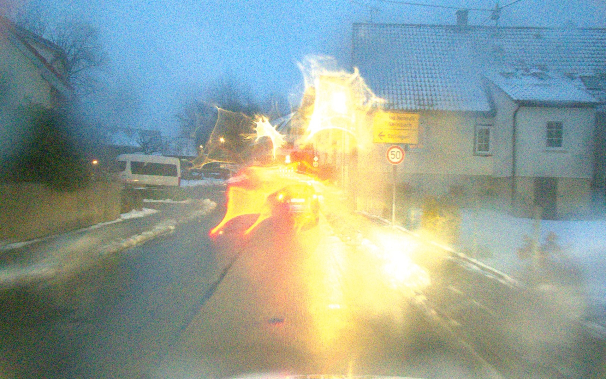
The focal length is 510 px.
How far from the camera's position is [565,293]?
690cm

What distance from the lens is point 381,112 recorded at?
16321mm

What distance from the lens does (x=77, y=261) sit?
369 inches

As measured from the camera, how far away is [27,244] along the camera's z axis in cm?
1100

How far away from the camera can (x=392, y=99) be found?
1625 centimetres

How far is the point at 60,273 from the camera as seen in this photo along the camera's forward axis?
334 inches

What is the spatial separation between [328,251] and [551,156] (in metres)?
13.8

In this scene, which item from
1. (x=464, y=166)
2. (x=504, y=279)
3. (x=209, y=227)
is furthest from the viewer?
(x=464, y=166)

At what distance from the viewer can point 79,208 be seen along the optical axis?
541 inches

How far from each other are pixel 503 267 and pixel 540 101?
14827mm

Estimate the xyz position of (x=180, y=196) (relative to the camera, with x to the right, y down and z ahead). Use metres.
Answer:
(-7.00, 0.55, 28.03)

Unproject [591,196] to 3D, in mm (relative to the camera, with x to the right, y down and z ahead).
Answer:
(11750, 396, 21086)

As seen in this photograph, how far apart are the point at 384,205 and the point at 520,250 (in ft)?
28.7

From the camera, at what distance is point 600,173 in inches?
945

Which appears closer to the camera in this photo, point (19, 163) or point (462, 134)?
point (19, 163)

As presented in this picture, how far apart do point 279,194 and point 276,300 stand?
38.6ft

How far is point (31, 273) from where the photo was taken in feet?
26.2

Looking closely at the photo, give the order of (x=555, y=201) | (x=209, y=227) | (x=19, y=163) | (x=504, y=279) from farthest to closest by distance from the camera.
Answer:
(x=555, y=201) → (x=209, y=227) → (x=19, y=163) → (x=504, y=279)

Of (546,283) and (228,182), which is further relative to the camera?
(228,182)

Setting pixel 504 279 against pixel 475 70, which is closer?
pixel 504 279

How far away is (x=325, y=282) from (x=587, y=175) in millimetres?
17373

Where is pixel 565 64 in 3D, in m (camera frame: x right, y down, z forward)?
(13.19, -5.92, 26.08)

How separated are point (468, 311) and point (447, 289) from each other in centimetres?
111
